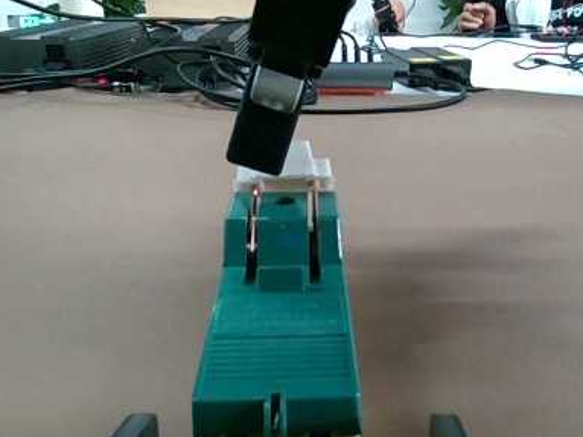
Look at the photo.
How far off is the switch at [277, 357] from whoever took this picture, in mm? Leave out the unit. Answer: 164
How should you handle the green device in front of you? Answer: Hold it by its green plastic body and keep clear of the exposed metal strips.
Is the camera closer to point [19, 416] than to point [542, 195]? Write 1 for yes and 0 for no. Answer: 1
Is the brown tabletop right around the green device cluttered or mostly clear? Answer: It is mostly clear, with the clutter kept to the far edge.
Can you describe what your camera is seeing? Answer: A green and white electrical device with copper-coloured metal strips sits on a brown surface beneath a black arm-like part, with black boxes, cables and a person's hands in the background.
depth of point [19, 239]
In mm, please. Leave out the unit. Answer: 315
